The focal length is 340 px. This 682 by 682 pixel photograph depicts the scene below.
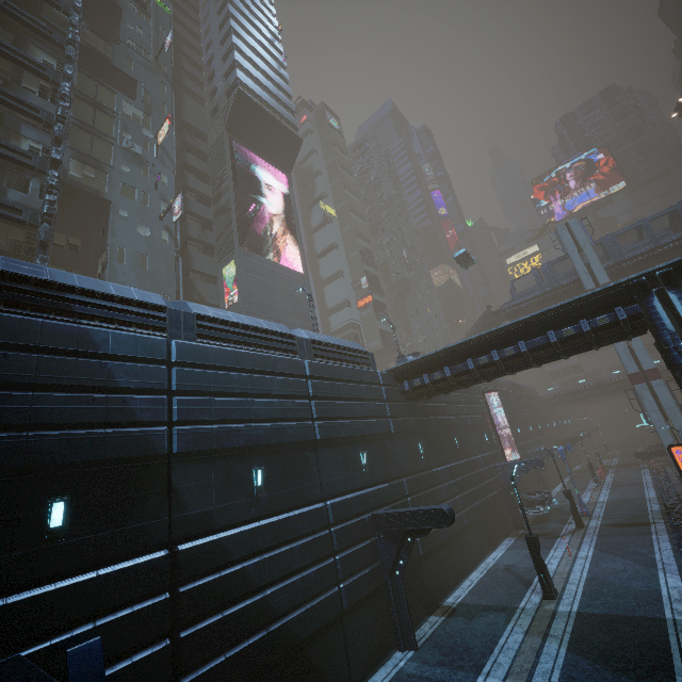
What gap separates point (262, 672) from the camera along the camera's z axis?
9656 millimetres

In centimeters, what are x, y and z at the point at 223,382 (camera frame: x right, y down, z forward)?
(-410, 143, 1188)

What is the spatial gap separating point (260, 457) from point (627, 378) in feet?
202

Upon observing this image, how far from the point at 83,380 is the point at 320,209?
211 ft

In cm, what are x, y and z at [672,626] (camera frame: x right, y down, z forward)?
(1132, 972, 1163)

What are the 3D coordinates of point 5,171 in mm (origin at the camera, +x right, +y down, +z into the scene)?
(-20163, -10226, 20516)

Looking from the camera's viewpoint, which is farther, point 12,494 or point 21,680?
point 12,494

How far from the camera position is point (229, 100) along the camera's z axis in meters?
36.0

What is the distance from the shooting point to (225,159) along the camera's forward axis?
114 feet

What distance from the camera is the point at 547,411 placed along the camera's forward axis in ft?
181

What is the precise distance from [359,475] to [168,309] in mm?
10766

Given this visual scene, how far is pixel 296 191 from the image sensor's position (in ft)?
239

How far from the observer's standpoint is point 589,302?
16141 mm

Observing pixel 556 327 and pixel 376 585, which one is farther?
pixel 556 327

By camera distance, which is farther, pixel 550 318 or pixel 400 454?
pixel 400 454

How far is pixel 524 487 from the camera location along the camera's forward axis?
109 feet

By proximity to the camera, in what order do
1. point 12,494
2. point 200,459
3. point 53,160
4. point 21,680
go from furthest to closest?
1. point 53,160
2. point 200,459
3. point 12,494
4. point 21,680

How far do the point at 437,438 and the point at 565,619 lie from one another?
10877mm

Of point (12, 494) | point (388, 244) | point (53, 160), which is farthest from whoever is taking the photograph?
point (388, 244)

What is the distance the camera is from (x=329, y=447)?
590 inches

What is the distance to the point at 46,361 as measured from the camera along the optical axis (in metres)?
8.34

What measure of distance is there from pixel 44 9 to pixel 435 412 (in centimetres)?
4316

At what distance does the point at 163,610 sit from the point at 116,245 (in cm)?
2359
